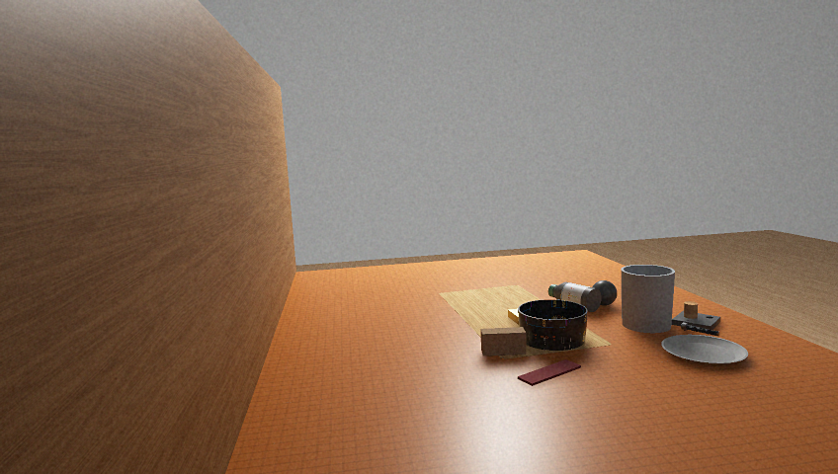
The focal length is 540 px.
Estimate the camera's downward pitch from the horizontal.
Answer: Approximately 10°.
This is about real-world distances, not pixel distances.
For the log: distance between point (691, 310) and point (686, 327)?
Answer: Approximately 53 millimeters.
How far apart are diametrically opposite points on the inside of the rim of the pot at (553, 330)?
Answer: Approximately 123 millimeters.
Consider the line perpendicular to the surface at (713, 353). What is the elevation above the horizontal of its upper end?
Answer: Approximately 90°.
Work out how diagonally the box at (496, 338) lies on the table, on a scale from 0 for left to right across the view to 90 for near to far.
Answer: Approximately 1°.
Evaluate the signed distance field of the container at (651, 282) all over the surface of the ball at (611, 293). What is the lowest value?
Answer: Approximately 73 millimeters.
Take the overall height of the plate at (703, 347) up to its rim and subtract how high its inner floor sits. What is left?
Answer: Approximately 9 millimeters.
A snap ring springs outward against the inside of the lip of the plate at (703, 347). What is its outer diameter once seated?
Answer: Approximately 125 millimeters.
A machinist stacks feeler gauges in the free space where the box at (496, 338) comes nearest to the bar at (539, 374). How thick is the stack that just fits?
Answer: Approximately 64 millimeters.
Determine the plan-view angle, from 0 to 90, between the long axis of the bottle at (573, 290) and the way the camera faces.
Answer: Approximately 36°.
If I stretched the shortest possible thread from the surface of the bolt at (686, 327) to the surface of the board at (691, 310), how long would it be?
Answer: Approximately 12 millimeters.
